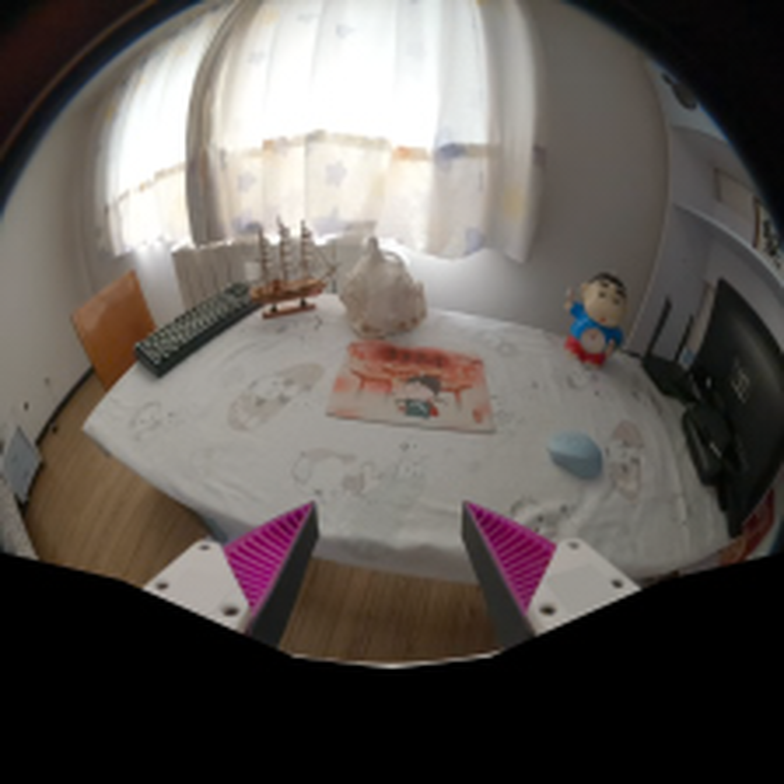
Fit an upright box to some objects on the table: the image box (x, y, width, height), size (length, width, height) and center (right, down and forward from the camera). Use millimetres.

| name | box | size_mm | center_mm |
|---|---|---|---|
| light blue computer mouse | [550, 430, 52, 50] | [104, 57, 32] | [286, 98, 402] |

